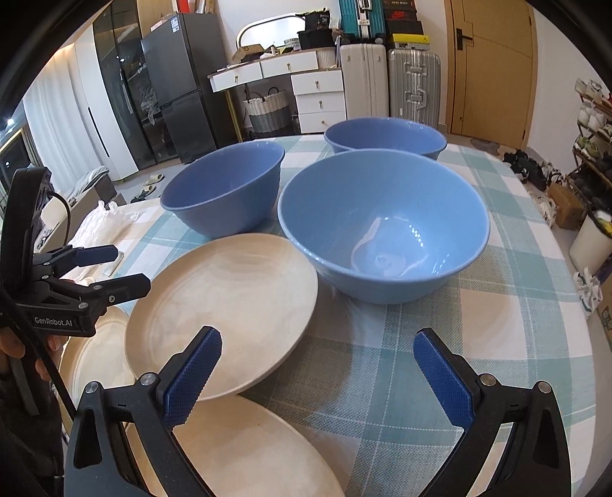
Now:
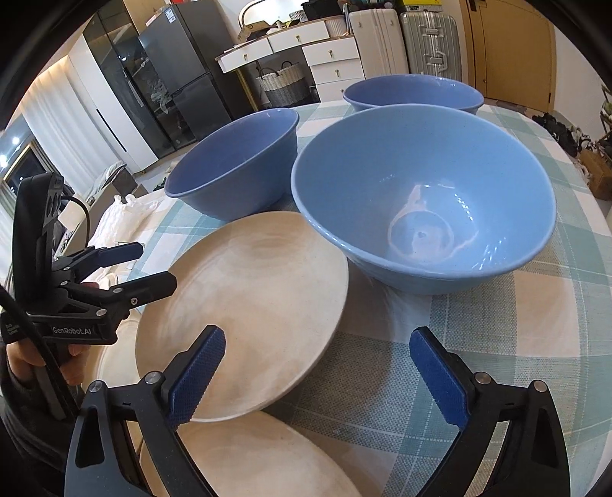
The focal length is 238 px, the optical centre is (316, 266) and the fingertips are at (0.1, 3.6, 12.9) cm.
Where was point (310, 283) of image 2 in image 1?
[284, 294]
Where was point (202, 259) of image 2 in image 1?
[188, 270]
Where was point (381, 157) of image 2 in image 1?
[351, 194]
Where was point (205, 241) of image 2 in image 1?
[191, 254]
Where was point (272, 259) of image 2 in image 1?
[252, 274]
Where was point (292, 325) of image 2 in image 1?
[266, 328]
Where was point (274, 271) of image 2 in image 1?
[253, 283]
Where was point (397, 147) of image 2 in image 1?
[365, 185]
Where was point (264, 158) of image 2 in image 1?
[252, 187]
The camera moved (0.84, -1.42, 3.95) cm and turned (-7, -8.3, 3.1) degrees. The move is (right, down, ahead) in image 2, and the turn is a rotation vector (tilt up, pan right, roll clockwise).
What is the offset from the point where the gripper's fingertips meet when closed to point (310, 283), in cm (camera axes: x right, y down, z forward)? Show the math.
In image 1: (284, 294)
Lens distortion: small
Without the rotation = (284, 294) rotated by (7, 8.3, -3.1) degrees = (320, 265)
Shift in y = 265 − 283 = -18 px
Pixels from centre = 265 − 266 = -1 px
Depth = (focal length × move down − pixels from centre × move ahead) ÷ shift = (238 × (-1.42) − (-1) × 3.95) ÷ (-18) = (-337.96 − (-3.95)) ÷ (-18) = -334.01 ÷ (-18) = 18.6 cm
Right of the camera = (x − centre x) × depth ÷ focal length = (310 − 316) × 18.6 ÷ 238 = -0.5 cm
Down from the camera = (y − centre y) × depth ÷ focal length = (283 − 266) × 18.6 ÷ 238 = 1.3 cm
From the fingertips = (right, down, depth) − fingertips = (-0.5, 1.3, 18.6) − (0.1, 3.6, 12.9) = (-0.6, -2.3, 5.7) cm
Would the fingertips close on that exact spot? no
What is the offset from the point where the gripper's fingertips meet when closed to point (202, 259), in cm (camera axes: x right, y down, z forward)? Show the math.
In image 1: (188, 270)
Lens distortion: too large to triangulate
Depth by eye ≈ 24.9 cm
Right of the camera ≈ -13.0 cm
Down from the camera ≈ -0.9 cm
From the fingertips = (right, down, depth) − fingertips = (-13.0, -0.9, 24.9) − (0.1, 3.6, 12.9) = (-13.1, -4.5, 12.0) cm
Would the fingertips close on that exact spot? no
